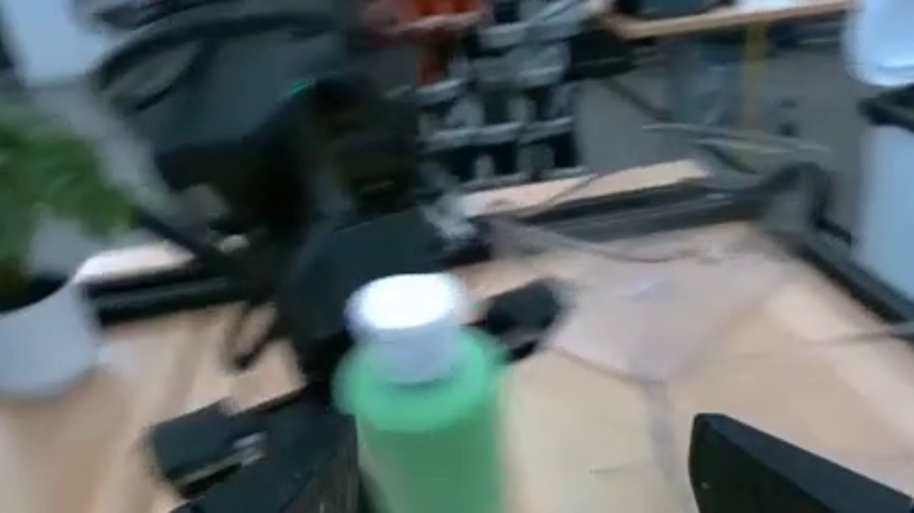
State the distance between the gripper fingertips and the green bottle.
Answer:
113 mm.
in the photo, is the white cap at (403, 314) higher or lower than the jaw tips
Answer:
Higher.
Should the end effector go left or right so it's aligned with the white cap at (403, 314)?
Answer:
Left.
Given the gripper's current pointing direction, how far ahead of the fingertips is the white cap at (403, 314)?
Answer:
103 mm.
